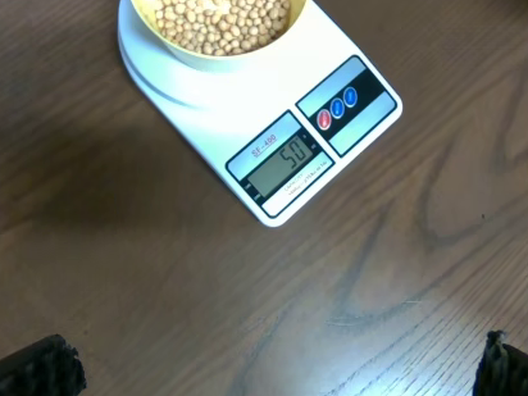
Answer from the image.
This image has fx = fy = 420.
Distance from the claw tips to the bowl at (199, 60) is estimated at 0.228 metres.
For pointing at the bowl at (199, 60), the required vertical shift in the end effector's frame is up.
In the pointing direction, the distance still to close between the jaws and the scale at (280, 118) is 0.252 metres.
